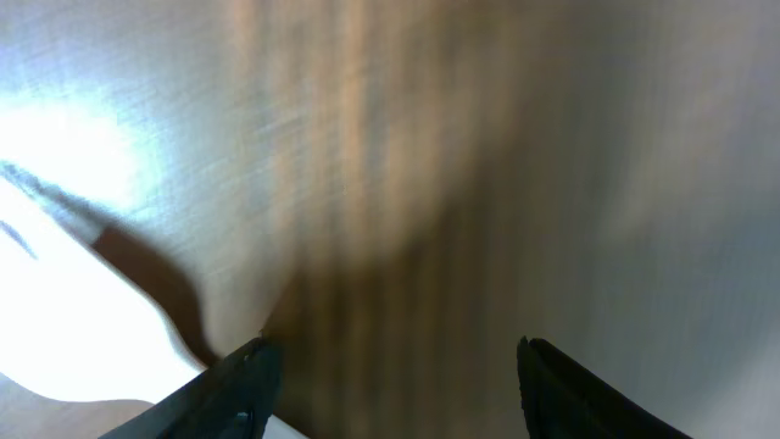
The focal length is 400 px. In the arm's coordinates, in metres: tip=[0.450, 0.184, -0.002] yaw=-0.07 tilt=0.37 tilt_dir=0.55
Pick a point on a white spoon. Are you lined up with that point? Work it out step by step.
White spoon: at (93, 348)
Spot straight below the gripper: (377, 337)
Gap right in the picture ≈ -0.065 m
Gap up in the picture ≈ 0.006 m, after correcting for the viewing angle (in raw pixels, the point is below the landing spot)
Picture right, in the arm's axes = (cos(yaw), sin(yaw)) = (cos(-0.07), sin(-0.07)) = (0.998, -0.070)
Picture up, in the arm's axes = (-sin(yaw), cos(yaw)) = (0.070, 0.998)
Move = gap right * picture right + gap up * picture up = -0.065 * (0.998, -0.070) + 0.006 * (0.070, 0.998) = (-0.064, 0.011) m
New position = tip + move = (0.450, 0.184) + (-0.064, 0.011) = (0.386, 0.195) m
Distance to move = sqrt((-0.064)^2 + 0.011^2) = 0.065 m
Lined up (within 0.02 m)? 0.065 >= 0.02, so no
